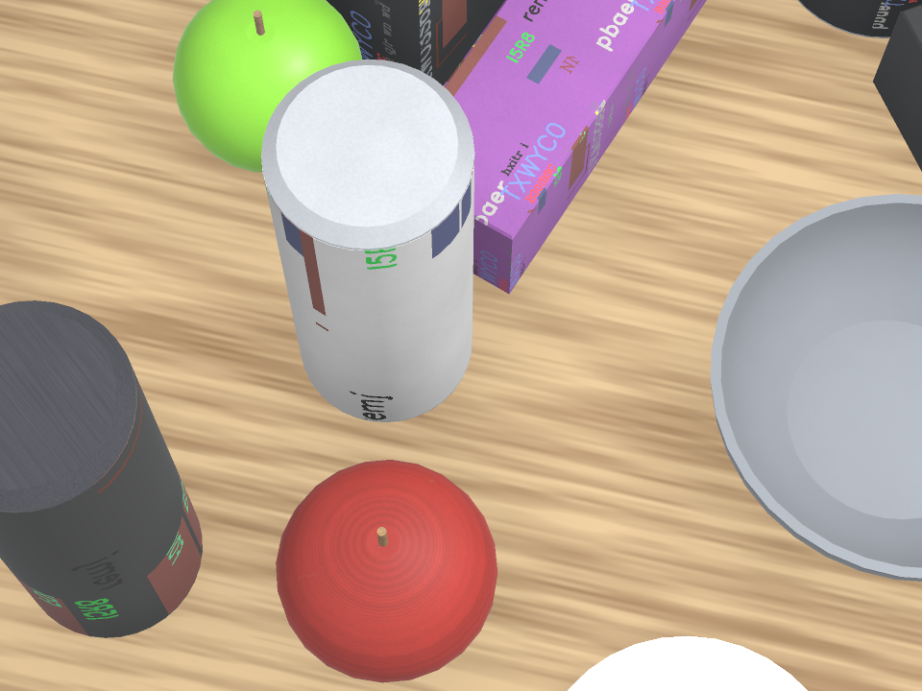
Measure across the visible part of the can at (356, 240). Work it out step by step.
True size ≈ 5.1 cm
Edge pixels: (277, 240), (473, 240)
Apparent size = 473 - 277 = 196 px
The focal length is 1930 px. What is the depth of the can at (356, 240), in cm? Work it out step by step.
Distance from the camera = focal length · true size / apparent size = 1930 · 5.1 / 196 = 50.2 cm
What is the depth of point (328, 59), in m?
0.585
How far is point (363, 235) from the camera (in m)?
0.470
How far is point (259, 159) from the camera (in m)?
0.594
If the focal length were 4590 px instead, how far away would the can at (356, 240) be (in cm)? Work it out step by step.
Distance from the camera = focal length · true size / apparent size = 4590 · 5.1 / 196 = 119.4 cm
